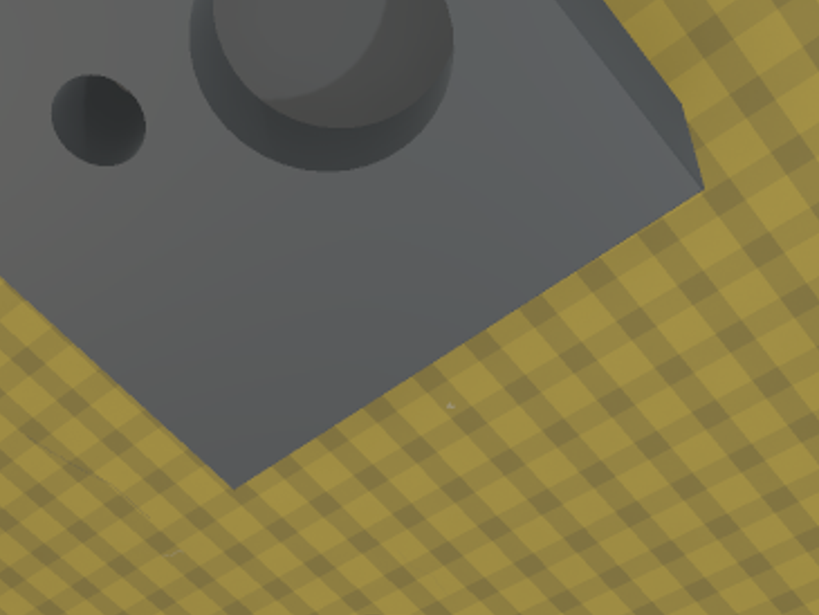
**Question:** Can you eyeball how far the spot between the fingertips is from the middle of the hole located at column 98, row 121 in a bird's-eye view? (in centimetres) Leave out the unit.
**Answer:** 8.6

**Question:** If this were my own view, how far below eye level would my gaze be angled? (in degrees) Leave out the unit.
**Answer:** 58

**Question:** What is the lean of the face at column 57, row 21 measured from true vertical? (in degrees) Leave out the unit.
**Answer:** 90

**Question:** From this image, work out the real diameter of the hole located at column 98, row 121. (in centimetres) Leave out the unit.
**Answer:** 2.1

